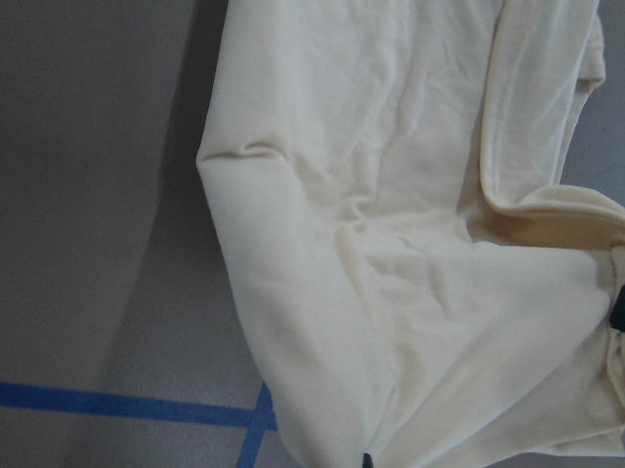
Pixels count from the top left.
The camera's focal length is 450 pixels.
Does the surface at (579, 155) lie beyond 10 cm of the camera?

yes

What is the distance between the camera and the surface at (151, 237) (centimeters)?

The depth is 20 cm.

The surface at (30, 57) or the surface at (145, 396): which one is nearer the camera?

It's the surface at (30, 57).

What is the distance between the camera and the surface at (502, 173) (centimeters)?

The depth is 27 cm.

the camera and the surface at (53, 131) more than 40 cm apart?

no

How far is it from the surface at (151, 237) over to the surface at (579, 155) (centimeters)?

approx 29 cm

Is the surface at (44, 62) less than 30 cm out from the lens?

yes

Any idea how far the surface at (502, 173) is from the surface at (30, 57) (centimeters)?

They're about 24 cm apart.

